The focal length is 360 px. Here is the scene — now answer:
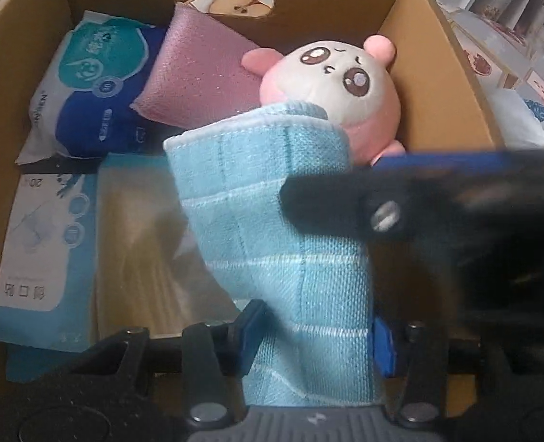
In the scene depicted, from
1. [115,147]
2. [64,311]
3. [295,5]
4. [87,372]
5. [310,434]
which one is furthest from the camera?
[295,5]

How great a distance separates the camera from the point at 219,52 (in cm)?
22.2

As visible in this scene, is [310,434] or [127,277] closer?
[310,434]

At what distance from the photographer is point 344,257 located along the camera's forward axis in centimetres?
11.6

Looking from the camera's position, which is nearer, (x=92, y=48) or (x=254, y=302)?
(x=254, y=302)

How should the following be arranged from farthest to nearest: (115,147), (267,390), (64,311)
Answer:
(115,147)
(64,311)
(267,390)

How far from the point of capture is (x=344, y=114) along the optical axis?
7.46 inches

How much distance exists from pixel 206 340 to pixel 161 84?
0.515 ft

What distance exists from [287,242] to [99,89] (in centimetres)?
15.7

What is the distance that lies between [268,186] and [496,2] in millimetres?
1836

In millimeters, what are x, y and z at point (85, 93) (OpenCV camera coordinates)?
(-114, -76, 189)

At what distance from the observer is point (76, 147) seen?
0.617 feet

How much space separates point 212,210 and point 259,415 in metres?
0.087

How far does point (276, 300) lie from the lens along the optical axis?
0.431ft

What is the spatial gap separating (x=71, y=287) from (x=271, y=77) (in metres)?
0.166

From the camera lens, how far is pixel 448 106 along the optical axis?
0.558ft

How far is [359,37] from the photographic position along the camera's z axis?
0.875 ft

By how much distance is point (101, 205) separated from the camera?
0.580ft

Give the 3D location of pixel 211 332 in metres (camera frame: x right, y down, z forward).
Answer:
(-0.018, 0.032, 0.102)

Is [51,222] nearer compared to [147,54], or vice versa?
[51,222]

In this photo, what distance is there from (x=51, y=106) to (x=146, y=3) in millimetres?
117

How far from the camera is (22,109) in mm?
183

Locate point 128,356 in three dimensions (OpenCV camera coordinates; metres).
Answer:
(-0.037, 0.033, 0.082)
